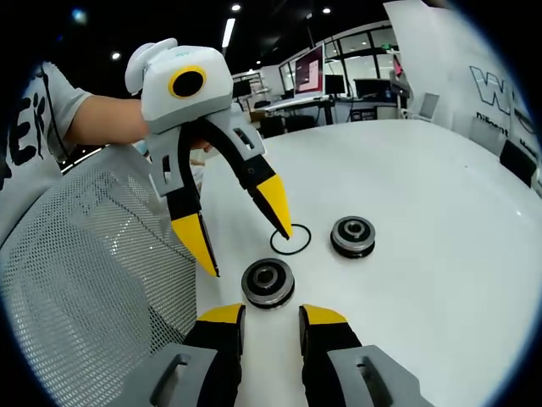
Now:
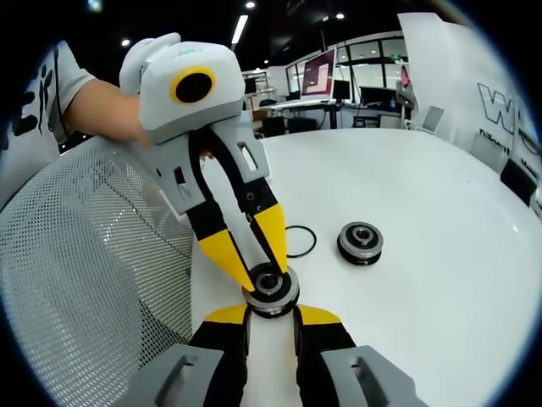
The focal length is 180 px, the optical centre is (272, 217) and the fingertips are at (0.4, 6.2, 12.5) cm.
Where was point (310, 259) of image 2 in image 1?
[305, 254]
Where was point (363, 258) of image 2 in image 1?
[357, 251]
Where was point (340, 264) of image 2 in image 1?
[333, 259]
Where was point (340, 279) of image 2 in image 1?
[334, 273]
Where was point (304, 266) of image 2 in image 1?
[299, 262]
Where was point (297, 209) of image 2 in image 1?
[295, 206]
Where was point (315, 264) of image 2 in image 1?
[310, 259]
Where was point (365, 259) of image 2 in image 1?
[358, 252]
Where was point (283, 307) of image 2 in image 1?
[279, 299]
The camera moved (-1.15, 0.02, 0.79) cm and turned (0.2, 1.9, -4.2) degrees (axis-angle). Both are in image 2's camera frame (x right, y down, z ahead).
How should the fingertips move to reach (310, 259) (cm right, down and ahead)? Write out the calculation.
In image 1: (305, 254)
Lens distortion: small
Corrected for the turn = (305, 254) rotated by (-0.2, -1.9, 4.2) degrees = (296, 257)
Parallax in x = 296 - 310 = -14 px
Pixels from centre = 296 - 272 = 24 px
Depth = (focal length * move right - pixels from centre * move ahead) / parallax = (180 * (-1.15) - 24 * 0.79) / (-14) = (-207 - 18.96) / (-14) = -225.96 / (-14) = 16.1 cm
Right of the camera = (x - centre x) * depth / focal length = (310 - 272) * 16.1 / 180 = 3.4 cm
Down from the camera = (y - centre y) * depth / focal length = (259 - 217) * 16.1 / 180 = 3.8 cm
From the fingertips = (right, down, depth) - fingertips = (3.4, 3.8, 16.1) - (0.4, 6.2, 12.5) = (3.0, -2.4, 3.6) cm
Would closing now pinch that exact spot? no
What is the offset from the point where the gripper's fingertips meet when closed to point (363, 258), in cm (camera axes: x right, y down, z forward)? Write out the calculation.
In image 1: (357, 251)
Lens distortion: too large to triangulate
Depth by eye ~ 13.1 cm
Right of the camera ~ 7.4 cm
Down from the camera ~ 3.3 cm
From the fingertips = (right, down, depth) - fingertips = (7.4, 3.3, 13.1) - (0.4, 6.2, 12.5) = (7.0, -2.9, 0.6) cm
Would closing now pinch that exact spot? no
